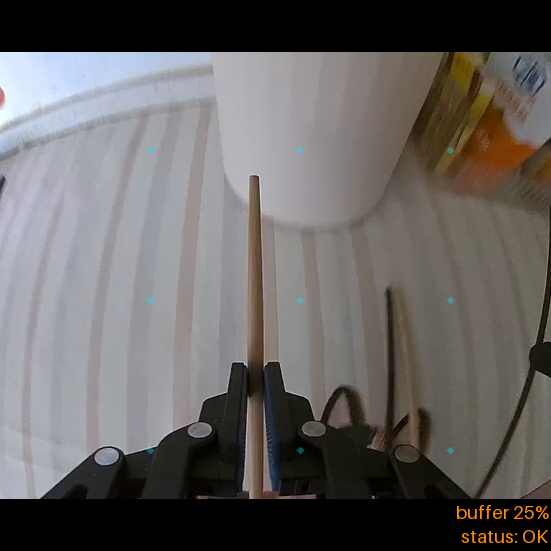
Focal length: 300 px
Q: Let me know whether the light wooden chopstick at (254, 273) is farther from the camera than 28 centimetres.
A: No
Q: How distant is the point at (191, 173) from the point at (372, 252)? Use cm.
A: 18.5 centimetres
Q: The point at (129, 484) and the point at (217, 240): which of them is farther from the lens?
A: The point at (217, 240)
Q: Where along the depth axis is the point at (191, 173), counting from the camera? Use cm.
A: 27.5 centimetres
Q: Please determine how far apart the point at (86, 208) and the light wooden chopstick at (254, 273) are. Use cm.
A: 23.8 centimetres
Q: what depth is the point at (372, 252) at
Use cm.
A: 25.1 centimetres
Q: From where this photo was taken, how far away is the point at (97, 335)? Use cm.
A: 21.7 centimetres
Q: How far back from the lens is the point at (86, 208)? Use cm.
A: 26.0 centimetres
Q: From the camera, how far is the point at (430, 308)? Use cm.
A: 23.5 centimetres
